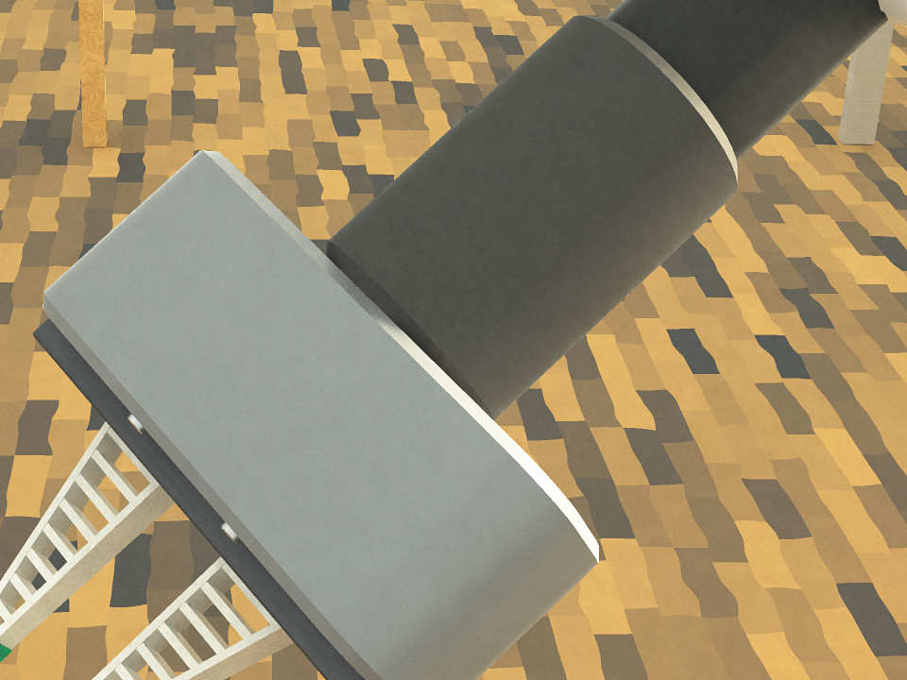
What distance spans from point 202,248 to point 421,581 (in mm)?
90

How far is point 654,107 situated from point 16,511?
218.4 cm

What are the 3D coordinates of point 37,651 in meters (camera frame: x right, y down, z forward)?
(-0.490, 0.367, 2.173)

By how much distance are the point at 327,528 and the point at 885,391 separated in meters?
2.66

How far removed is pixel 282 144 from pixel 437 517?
11.396 ft

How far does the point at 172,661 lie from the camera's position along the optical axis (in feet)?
7.12

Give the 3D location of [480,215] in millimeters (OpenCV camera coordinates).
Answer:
(5, -25, 369)

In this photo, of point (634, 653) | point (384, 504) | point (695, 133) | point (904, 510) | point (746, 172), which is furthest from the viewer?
point (746, 172)

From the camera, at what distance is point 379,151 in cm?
376.6

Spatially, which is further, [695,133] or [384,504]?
[695,133]

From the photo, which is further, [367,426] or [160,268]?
[160,268]

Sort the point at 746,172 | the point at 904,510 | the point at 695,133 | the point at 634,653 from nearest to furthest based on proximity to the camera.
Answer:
the point at 695,133 < the point at 634,653 < the point at 904,510 < the point at 746,172

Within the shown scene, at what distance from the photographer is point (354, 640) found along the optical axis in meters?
0.34

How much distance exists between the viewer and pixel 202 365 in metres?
0.37

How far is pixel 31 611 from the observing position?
0.39m

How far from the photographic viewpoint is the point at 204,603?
38.0 centimetres

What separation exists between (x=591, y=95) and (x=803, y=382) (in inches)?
102.86

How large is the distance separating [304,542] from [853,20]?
0.16 meters

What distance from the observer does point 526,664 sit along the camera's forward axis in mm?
2205

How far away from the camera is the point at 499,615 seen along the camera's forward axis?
354 millimetres

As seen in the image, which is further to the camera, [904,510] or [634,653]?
[904,510]

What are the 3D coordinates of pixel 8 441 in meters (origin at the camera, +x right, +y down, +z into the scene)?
(-0.631, 0.144, 2.613)

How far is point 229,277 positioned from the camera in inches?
14.97
